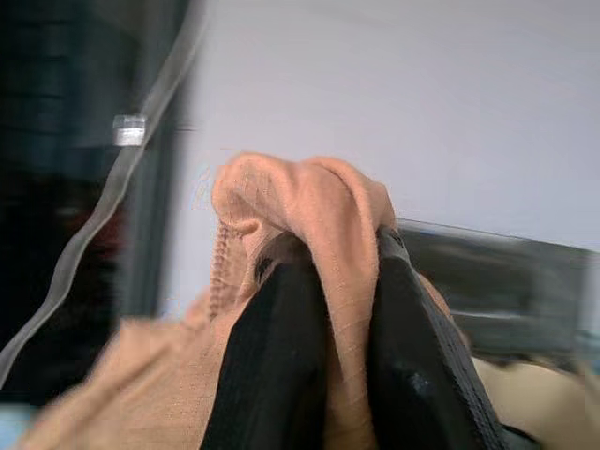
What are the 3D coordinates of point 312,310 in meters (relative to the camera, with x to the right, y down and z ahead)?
(0.002, 0.015, 0.061)

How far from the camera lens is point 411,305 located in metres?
0.060

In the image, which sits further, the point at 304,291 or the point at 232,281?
the point at 232,281

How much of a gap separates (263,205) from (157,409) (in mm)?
57

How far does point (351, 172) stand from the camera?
0.262ft

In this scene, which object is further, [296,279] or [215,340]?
[215,340]

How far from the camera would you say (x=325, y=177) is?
79mm

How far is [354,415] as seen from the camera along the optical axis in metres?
0.060

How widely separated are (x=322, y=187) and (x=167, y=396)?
2.59 inches

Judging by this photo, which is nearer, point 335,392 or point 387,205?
point 335,392

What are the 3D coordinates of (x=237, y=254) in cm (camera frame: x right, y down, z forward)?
(-1.9, 1.1, 11.6)

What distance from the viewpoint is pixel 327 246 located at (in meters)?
0.067

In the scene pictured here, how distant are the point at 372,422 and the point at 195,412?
0.042 meters

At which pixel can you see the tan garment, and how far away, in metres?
(329, 244), 0.068 metres

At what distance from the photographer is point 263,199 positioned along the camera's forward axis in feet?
0.285

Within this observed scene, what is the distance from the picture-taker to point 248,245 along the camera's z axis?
0.322ft

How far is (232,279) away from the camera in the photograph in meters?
0.123
